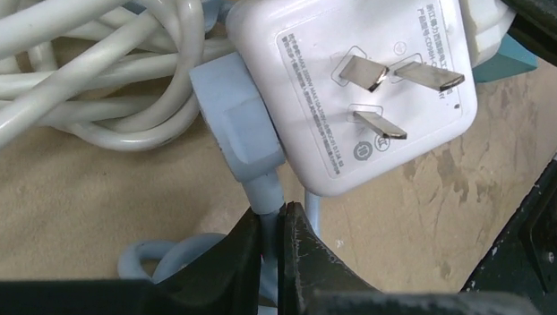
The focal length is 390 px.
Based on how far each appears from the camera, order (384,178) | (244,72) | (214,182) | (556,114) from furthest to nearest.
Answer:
(556,114)
(384,178)
(214,182)
(244,72)

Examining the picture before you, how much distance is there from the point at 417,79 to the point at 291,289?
0.193 feet

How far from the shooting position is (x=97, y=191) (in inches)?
5.82

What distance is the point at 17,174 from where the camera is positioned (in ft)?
0.440

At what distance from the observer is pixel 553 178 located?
39.1 cm

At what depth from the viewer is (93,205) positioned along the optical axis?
0.481 feet

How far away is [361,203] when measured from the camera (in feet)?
0.749

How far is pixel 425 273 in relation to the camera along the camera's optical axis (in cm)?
25.7

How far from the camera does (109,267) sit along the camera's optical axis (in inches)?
5.84

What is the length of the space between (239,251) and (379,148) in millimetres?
47

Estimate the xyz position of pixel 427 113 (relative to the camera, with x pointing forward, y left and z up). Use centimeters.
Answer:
(10.4, -4.1, 1.2)

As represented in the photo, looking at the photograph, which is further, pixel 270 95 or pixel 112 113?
pixel 112 113

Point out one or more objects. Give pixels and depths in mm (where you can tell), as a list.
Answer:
- blue plug [239,120]: 100 mm
- socket [305,97]: 97 mm
- blue cord [270,196]

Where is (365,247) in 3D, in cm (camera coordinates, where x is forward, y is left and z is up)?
(22.7, -5.2, -5.3)

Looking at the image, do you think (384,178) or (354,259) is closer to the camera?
(354,259)

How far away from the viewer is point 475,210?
0.994 ft

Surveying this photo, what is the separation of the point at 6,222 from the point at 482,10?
0.162 meters

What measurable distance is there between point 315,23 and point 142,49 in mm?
83
